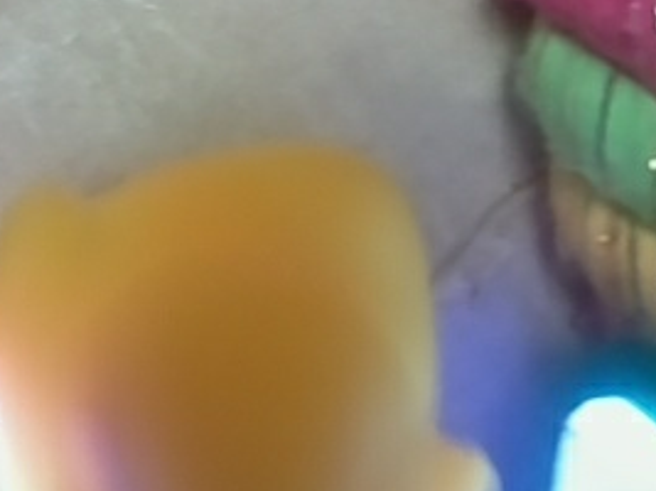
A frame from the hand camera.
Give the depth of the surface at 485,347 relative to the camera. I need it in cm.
6.9 centimetres
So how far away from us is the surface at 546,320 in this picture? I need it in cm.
7.0 centimetres
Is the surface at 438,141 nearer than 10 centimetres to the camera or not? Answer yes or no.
yes
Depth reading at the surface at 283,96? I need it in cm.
6.6 centimetres
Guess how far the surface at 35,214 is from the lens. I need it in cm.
6.4 centimetres
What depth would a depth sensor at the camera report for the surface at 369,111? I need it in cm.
6.7 centimetres
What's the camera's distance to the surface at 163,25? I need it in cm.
6.4 centimetres
